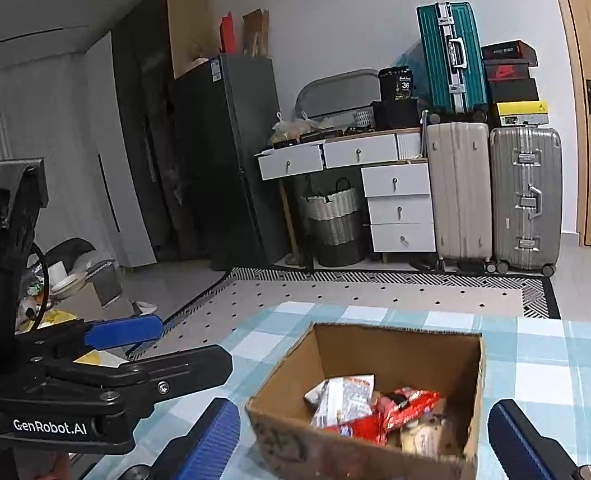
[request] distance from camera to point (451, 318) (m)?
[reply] about 0.50 m
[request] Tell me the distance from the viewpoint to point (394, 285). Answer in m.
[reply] about 1.63 m
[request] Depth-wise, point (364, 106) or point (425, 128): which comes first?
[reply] point (425, 128)
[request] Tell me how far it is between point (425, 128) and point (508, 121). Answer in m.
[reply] about 0.42 m
